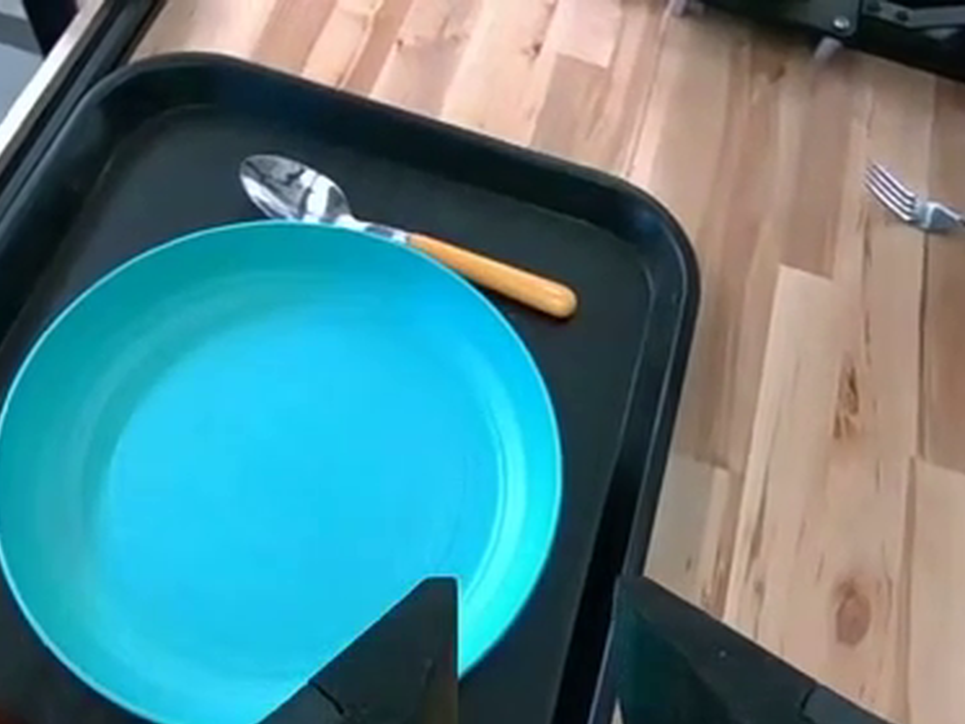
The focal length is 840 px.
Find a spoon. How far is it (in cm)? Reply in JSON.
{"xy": [293, 192], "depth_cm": 45.6}
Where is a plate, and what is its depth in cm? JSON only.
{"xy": [275, 443], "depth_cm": 41.2}
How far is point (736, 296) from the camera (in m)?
0.488
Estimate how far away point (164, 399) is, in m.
0.411
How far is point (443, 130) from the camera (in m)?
0.480
